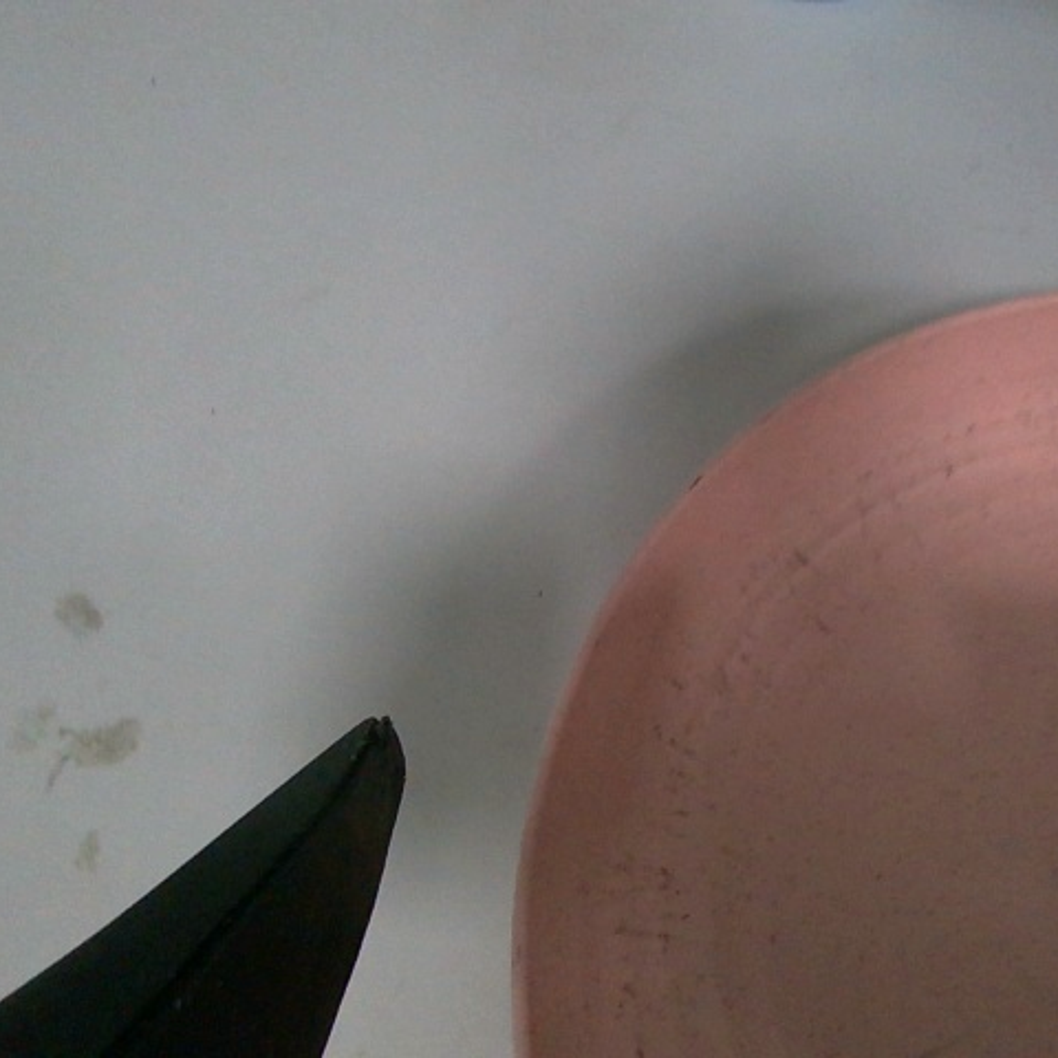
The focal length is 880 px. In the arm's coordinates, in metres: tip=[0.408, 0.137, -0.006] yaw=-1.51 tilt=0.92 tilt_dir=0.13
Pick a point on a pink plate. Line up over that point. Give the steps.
Pink plate: pixel (992, 708)
Going straight down, the gripper lands at: (732, 796)
Error right in the image ≈ 0.050 m
Error up in the image ≈ 0.016 m
Image right, in the arm's axes = (cos(yaw), sin(yaw)) = (cos(-1.51), sin(-1.51)) = (0.061, -0.998)
Image up, in the arm's axes = (-sin(yaw), cos(yaw)) = (0.998, 0.061)
Move = error right × image right + error up × image up = 0.050 × (0.061, -0.998) + 0.016 × (0.998, 0.061) = (0.019, -0.049) m
Target = tip + move = (0.408, 0.137) + (0.019, -0.049) = (0.427, 0.088) m
Length of the move = √(0.019² + (-0.049)²) = 0.053 m
Lined up already (within 0.02 m)? 0.053 ≥ 0.02, so no
